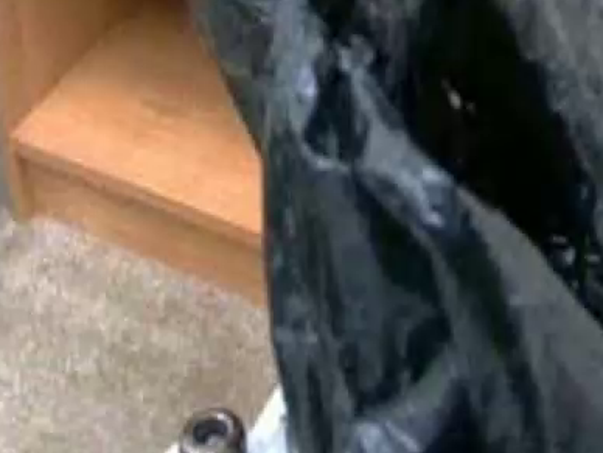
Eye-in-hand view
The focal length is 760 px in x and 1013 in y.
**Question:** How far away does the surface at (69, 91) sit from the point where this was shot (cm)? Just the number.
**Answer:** 65.2

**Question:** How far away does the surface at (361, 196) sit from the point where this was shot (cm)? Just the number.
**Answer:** 8.4

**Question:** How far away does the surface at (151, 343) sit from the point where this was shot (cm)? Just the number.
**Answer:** 59.5

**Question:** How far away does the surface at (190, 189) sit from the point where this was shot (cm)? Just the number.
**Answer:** 59.4

